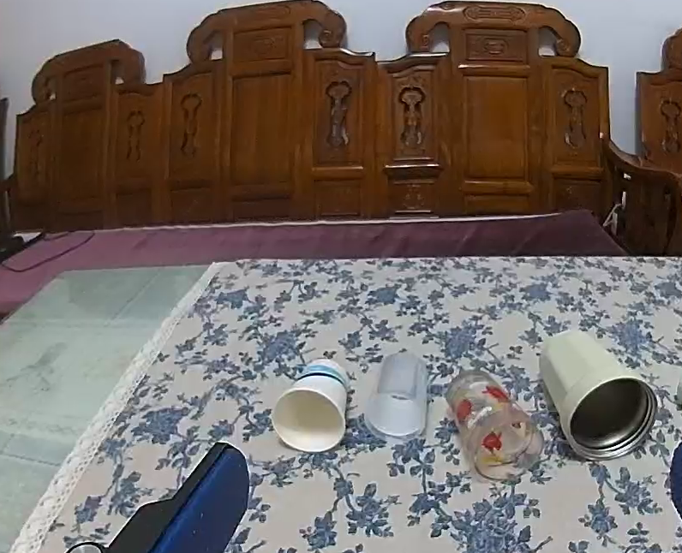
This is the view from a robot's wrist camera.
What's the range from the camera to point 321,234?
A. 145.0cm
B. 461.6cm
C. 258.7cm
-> A
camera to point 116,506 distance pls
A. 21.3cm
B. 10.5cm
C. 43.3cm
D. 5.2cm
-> C
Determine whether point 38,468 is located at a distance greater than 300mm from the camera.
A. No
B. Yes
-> B
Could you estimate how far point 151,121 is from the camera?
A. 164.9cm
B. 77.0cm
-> A
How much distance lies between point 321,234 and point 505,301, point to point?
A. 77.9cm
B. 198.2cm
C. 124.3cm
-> A
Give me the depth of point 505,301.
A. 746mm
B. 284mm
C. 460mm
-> A
